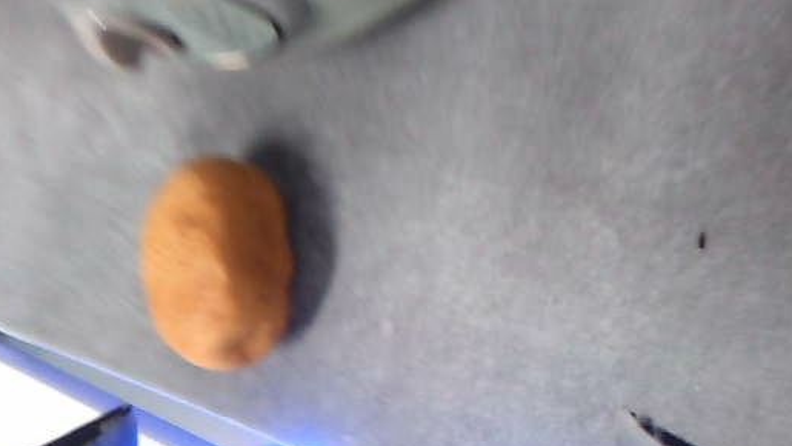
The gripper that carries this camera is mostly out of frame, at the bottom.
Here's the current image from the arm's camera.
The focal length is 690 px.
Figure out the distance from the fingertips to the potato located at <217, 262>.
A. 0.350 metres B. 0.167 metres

B.

